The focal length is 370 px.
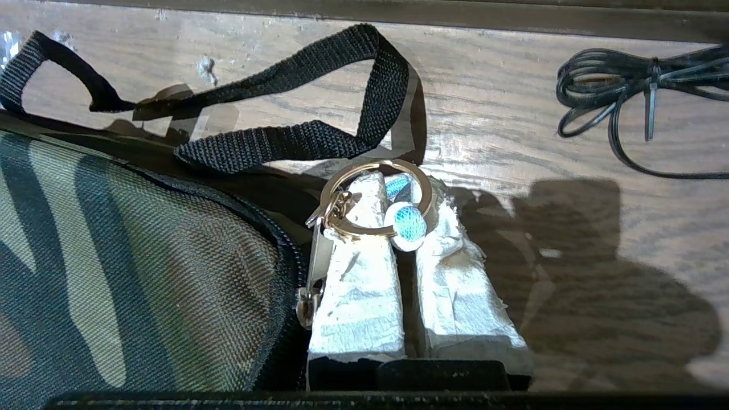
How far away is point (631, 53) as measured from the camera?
229 millimetres

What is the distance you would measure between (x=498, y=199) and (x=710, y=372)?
16.1cm

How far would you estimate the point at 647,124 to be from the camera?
23.0cm

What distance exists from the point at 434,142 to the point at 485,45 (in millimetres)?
75

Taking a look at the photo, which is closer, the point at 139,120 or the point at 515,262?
the point at 515,262

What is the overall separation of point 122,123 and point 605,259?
0.42m

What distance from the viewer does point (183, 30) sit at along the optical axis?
0.33 meters

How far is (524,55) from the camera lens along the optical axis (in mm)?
250

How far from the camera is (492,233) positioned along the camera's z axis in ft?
0.85

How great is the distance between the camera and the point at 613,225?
23.8cm

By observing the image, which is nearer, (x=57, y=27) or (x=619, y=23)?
(x=619, y=23)

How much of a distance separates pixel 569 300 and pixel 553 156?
0.319 feet

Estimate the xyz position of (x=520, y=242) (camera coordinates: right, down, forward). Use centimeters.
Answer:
(10.7, 2.5, 25.5)

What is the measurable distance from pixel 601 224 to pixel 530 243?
0.149 feet

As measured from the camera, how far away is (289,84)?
0.943 ft

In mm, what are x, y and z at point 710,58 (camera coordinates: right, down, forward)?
(200, -87, 213)

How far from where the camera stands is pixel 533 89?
0.820ft

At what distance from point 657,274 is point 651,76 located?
0.404 feet

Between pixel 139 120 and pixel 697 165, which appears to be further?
pixel 139 120

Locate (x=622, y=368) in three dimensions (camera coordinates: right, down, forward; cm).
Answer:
(16.5, 10.4, 23.5)

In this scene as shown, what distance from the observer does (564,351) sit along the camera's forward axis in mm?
245
